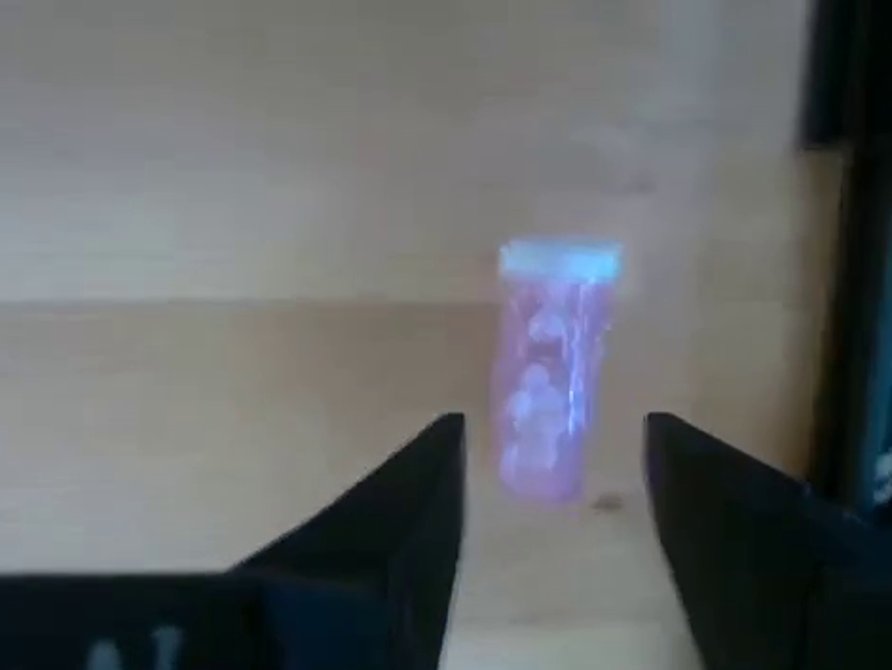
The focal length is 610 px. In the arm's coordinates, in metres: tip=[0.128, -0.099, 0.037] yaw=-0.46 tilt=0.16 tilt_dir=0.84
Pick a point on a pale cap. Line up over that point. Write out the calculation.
Pale cap: pixel (560, 260)
Spot straight below the gripper: (541, 366)
Gap right in the image ≈ 0.004 m
Gap up in the image ≈ 0.028 m
Image right, in the arm's axes = (cos(yaw), sin(yaw)) = (cos(-0.46), sin(-0.46)) = (0.896, -0.444)
Image up, in the arm's axes = (-sin(yaw), cos(yaw)) = (0.444, 0.896)
Move = gap right * image right + gap up * image up = 0.004 * (0.896, -0.444) + 0.028 * (0.444, 0.896) = (0.016, 0.023) m
Target = tip + move = (0.128, -0.099) + (0.016, 0.023) = (0.144, -0.076) m
Length of the move = sqrt(0.016^2 + 0.023^2) = 0.028 m
Lined up before the move (within 0.02 m)? 0.028 >= 0.02, so no
